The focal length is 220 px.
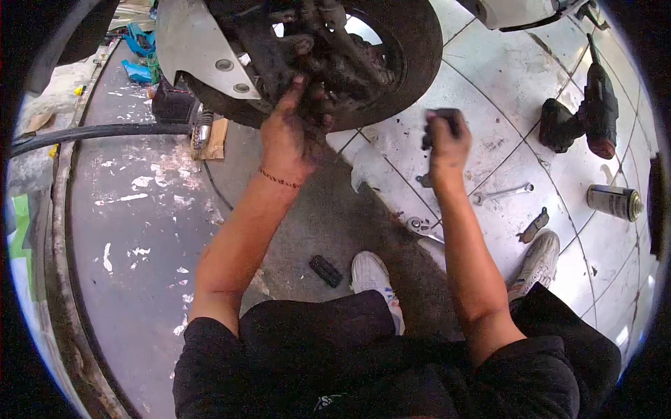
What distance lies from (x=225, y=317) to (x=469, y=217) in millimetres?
354

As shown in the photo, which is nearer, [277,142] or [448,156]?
[277,142]

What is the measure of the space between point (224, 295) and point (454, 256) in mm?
336

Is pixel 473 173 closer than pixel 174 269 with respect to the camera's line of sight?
Yes

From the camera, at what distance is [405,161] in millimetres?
490

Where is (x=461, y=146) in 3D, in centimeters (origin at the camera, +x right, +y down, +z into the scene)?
(16.8, -8.1, 24.6)

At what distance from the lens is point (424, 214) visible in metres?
0.480

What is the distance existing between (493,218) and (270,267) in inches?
28.75

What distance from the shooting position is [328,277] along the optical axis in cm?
62.8

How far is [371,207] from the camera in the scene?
1.781 feet

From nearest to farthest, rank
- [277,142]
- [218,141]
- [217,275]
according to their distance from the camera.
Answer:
[277,142] → [217,275] → [218,141]

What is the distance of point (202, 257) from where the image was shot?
0.261 m

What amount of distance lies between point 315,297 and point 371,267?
0.826 ft

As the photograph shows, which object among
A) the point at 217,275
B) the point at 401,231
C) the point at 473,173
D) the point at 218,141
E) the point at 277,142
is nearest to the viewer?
the point at 277,142

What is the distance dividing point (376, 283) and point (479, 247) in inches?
11.89

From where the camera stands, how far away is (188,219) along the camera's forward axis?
722mm

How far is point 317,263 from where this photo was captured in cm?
64.7

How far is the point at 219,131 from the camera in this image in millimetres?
778

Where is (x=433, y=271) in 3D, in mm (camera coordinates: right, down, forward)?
(244, 161, 487)

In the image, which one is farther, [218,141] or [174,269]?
[218,141]

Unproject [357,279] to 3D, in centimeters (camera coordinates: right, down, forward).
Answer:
(5.4, 19.1, 54.7)

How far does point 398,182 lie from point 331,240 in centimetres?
25.0

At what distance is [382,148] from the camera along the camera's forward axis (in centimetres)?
50.8
